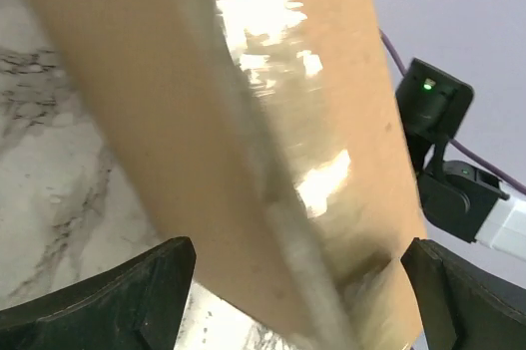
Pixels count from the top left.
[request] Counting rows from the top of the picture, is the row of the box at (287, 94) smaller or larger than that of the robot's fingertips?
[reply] smaller
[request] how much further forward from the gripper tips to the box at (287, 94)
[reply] 1.7 centimeters
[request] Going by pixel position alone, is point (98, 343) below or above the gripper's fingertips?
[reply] below
